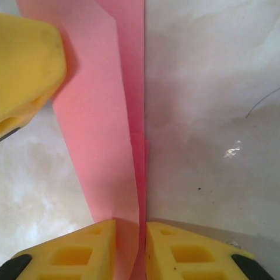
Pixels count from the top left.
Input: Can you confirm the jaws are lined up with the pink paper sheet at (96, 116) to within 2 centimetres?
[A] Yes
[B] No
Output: B
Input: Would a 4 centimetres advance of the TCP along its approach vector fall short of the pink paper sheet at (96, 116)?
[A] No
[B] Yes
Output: A
